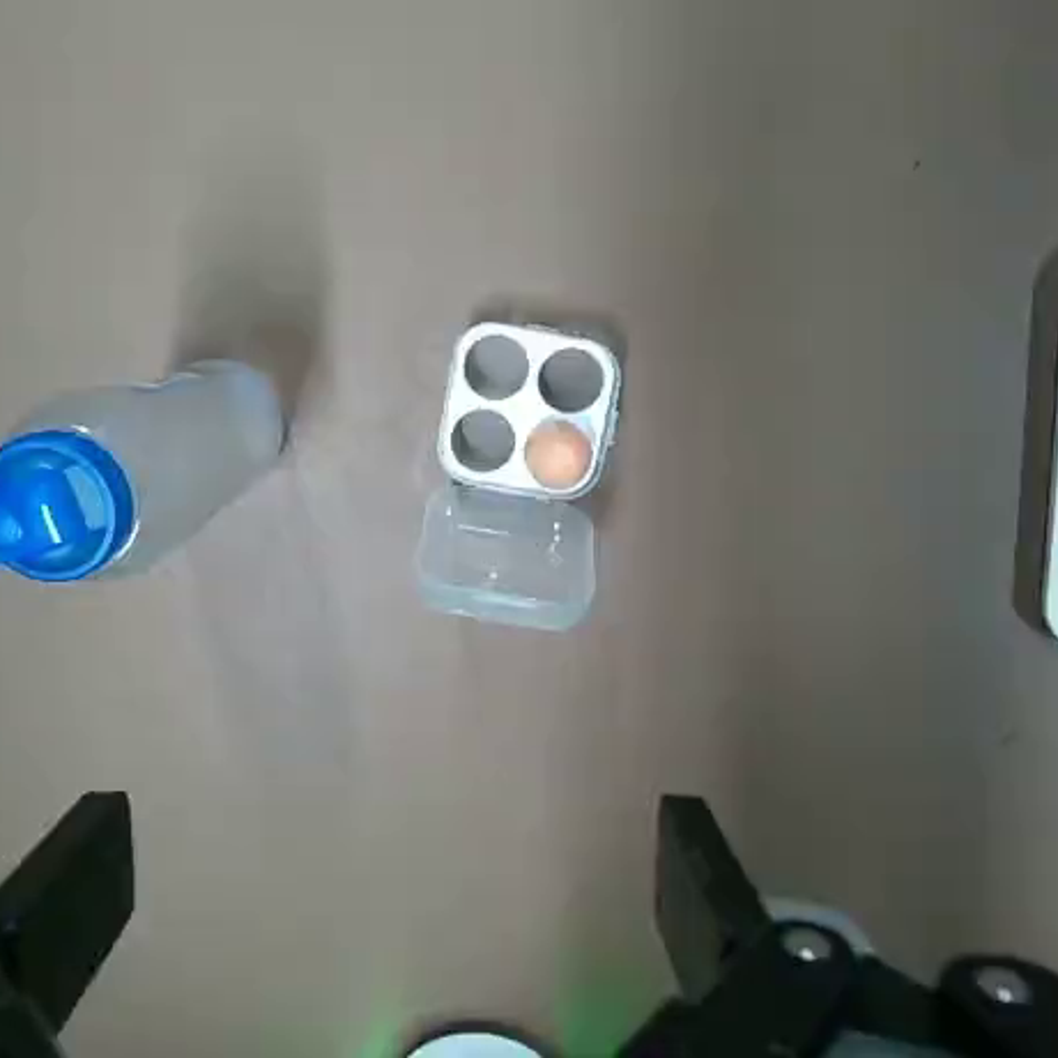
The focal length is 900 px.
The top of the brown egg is 5 centimetres above the table.
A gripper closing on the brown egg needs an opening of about 4 centimetres.
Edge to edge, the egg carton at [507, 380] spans 11 centimetres.
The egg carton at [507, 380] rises 3 centimetres from the table.
